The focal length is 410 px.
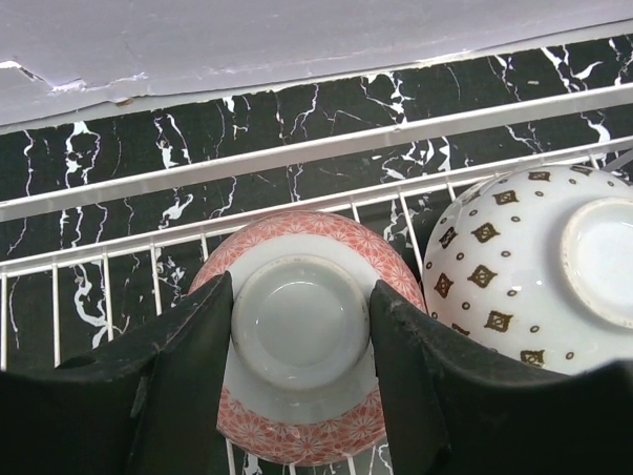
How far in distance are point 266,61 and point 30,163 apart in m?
0.17

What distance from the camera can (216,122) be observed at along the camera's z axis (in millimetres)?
280

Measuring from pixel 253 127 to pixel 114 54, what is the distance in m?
0.10

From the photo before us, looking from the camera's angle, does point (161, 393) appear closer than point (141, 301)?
Yes

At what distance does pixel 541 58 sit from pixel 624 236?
0.640 ft

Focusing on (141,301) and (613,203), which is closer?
(613,203)

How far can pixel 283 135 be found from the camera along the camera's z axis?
27.6 cm

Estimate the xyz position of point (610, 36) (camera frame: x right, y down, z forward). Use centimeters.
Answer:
(20.8, -14.3, 29.4)

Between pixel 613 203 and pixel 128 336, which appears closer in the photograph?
pixel 128 336

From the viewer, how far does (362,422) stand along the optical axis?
15.1 centimetres

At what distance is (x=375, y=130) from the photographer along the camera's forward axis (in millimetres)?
155

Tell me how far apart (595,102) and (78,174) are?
29.1cm

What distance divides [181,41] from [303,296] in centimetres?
20.5

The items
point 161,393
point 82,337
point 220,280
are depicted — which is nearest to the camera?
point 161,393

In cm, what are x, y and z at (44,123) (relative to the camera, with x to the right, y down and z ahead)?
(-19.1, -8.0, 28.1)

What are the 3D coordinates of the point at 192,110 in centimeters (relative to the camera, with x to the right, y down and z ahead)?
(-8.6, -8.8, 28.2)

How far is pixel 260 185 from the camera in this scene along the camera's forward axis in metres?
0.27

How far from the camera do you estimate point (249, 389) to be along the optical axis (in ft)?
0.48

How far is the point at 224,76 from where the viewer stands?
0.945 feet

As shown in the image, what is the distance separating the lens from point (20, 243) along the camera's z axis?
25.8 centimetres

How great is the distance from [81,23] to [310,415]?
9.95 inches

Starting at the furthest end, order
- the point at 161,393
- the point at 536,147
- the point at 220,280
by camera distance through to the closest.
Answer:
the point at 536,147, the point at 220,280, the point at 161,393

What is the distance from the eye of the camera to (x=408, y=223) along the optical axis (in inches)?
9.78
